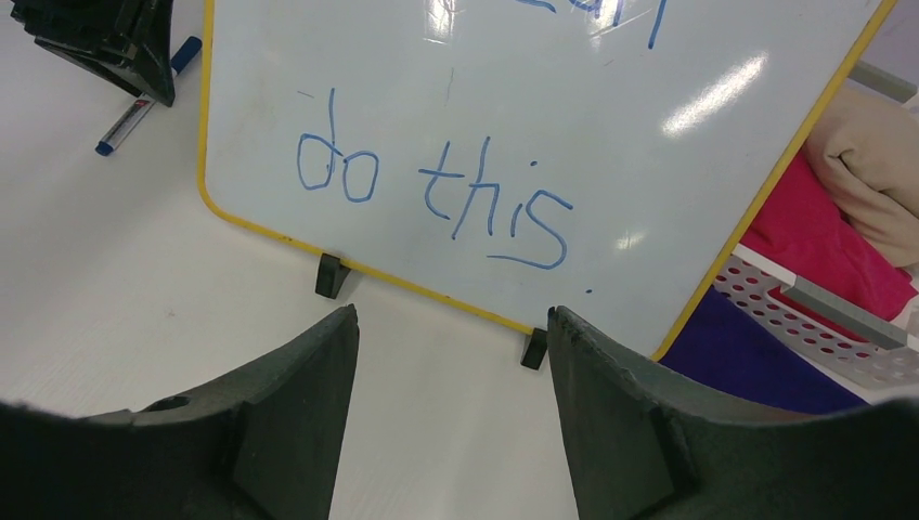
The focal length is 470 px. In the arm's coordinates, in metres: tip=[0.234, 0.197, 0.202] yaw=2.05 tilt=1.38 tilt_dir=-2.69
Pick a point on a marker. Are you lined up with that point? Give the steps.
Marker: pixel (140, 104)
Spot straight below the gripper: (414, 418)
Error right in the image ≈ -0.244 m
Error up in the image ≈ 0.246 m
Image right, in the arm's axes = (cos(yaw), sin(yaw)) = (cos(2.05), sin(2.05)) = (-0.461, 0.887)
Image up, in the arm's axes = (-sin(yaw), cos(yaw)) = (-0.887, -0.461)
Move = error right * image right + error up * image up = -0.244 * (-0.461, 0.887) + 0.246 * (-0.887, -0.461) = (-0.106, -0.330) m
Goal = tip + move = (0.234, 0.197) + (-0.106, -0.330) = (0.128, -0.133) m
Distance to move = sqrt((-0.106)^2 + (-0.330)^2) = 0.347 m
Lined up (within 0.02 m)? 0.347 >= 0.02, so no
